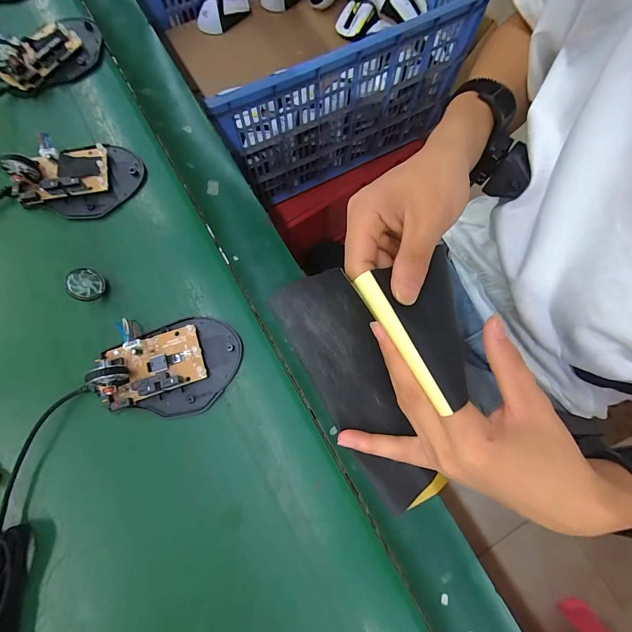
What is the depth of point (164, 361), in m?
0.224
